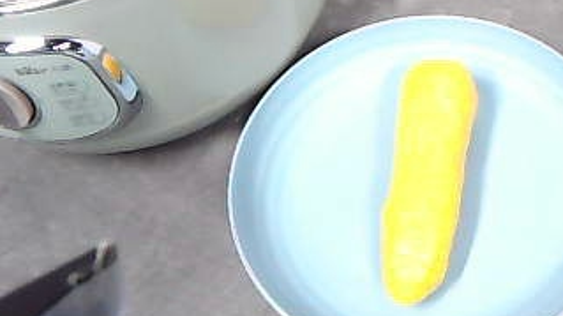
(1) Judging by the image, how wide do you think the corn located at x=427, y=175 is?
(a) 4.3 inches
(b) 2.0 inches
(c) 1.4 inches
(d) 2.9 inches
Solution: c
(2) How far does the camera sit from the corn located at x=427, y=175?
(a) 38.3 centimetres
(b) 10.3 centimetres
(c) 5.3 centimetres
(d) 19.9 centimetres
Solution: a
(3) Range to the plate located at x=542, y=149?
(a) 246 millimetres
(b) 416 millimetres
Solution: b
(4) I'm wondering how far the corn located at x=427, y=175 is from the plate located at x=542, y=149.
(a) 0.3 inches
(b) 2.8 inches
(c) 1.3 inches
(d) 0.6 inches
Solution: b
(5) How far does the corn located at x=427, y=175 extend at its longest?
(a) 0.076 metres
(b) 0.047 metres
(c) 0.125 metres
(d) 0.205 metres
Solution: c
